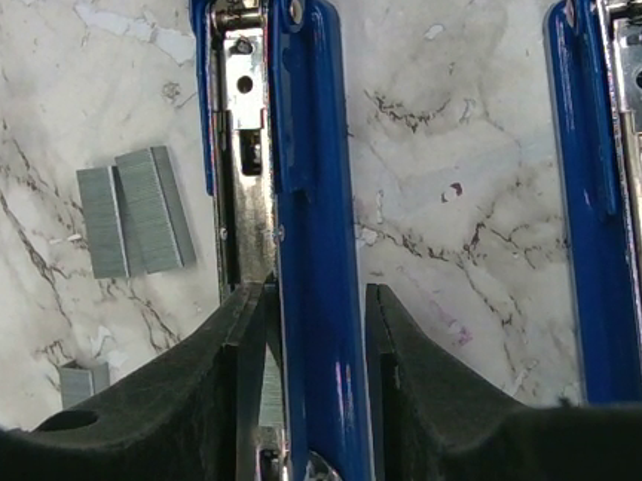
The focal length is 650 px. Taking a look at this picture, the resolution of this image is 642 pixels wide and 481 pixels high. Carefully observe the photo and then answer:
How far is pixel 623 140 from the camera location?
125 mm

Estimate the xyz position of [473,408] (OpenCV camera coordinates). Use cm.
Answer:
(1.8, 2.0, 7.7)

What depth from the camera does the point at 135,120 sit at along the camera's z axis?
0.188 meters

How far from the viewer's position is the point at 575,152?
5.67 inches

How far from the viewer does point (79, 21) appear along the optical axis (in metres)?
0.188

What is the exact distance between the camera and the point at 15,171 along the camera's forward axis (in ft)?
0.670

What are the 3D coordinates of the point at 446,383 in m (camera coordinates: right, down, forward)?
(0.017, 0.019, 0.086)

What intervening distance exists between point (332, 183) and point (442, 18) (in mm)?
49

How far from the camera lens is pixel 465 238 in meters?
0.164

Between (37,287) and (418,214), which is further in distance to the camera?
(37,287)

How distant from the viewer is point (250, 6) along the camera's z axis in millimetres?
145

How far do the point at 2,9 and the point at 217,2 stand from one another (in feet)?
0.290

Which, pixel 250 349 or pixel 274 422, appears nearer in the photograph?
pixel 250 349

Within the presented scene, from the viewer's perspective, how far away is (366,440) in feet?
0.594

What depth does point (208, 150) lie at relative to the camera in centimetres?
15.8

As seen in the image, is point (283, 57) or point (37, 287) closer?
point (283, 57)

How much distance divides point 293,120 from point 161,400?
0.085 m

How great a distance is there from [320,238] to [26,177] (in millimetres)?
101

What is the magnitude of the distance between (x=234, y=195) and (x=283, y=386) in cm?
4.7

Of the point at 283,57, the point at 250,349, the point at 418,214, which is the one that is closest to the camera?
the point at 250,349

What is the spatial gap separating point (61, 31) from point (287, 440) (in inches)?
5.26

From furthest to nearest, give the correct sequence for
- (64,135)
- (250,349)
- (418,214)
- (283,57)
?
1. (64,135)
2. (418,214)
3. (283,57)
4. (250,349)

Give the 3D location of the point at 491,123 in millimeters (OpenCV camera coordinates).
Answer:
(42, -29, 157)
